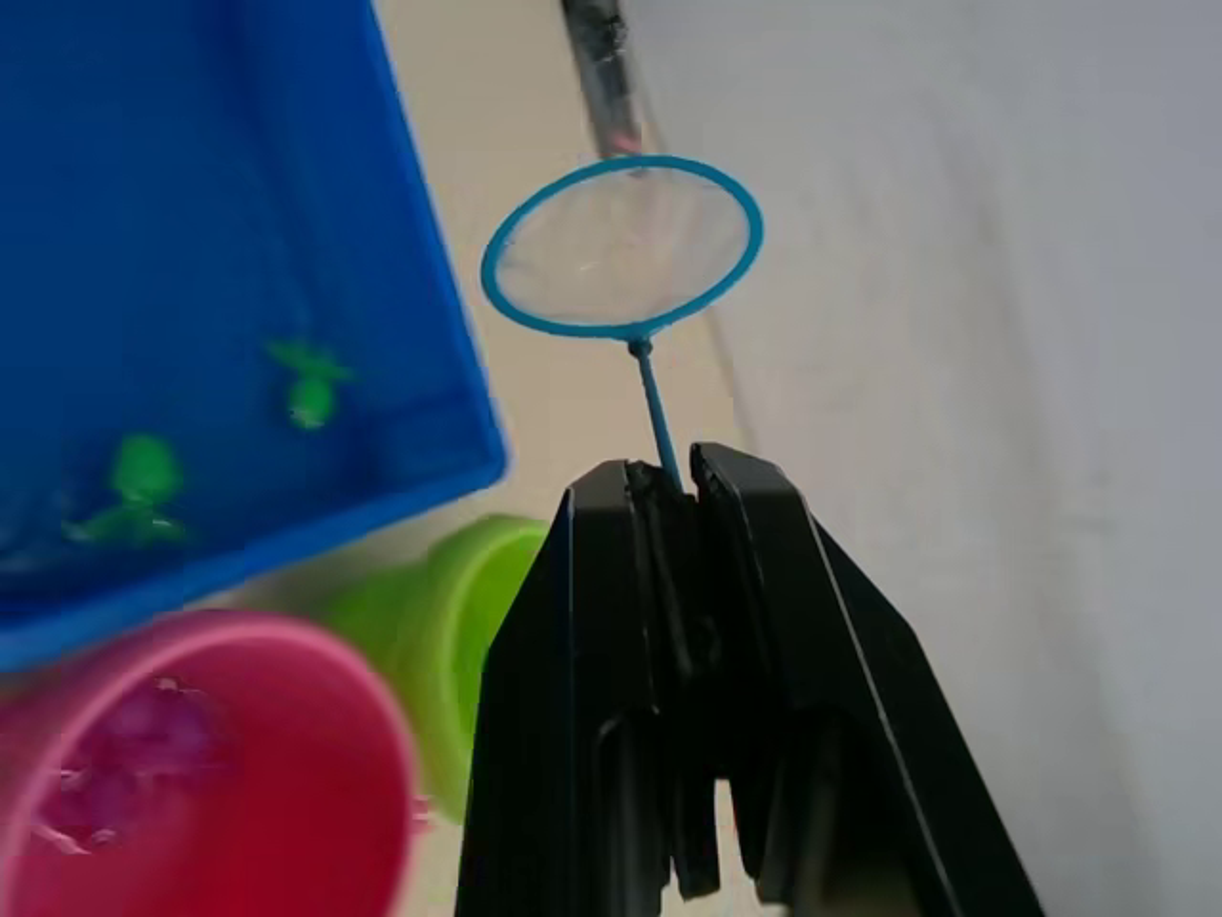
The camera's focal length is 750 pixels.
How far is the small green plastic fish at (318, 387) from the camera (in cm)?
30.9
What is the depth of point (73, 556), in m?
0.220
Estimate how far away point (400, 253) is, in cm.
28.3
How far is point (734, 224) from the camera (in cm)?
18.7
